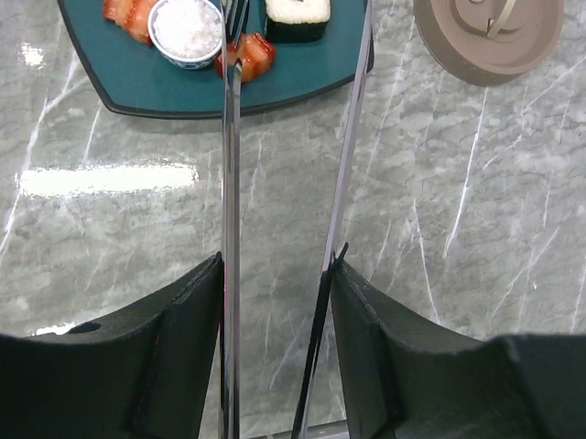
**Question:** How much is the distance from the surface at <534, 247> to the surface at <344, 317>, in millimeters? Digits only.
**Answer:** 246

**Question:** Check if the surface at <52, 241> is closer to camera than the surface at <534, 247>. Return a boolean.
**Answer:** True

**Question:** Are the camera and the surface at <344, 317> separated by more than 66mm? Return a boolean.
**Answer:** True

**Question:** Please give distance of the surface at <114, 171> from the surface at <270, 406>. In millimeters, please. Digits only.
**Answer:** 182

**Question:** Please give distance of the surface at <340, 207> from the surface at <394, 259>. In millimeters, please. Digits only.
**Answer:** 55

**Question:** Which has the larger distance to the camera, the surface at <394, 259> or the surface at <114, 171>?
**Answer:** surface at <394, 259>

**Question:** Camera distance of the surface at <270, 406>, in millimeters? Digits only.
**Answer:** 236

